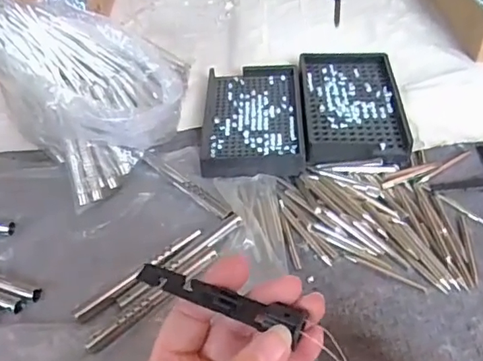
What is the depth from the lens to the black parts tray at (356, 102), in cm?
48.9
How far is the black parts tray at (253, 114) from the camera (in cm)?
47.9
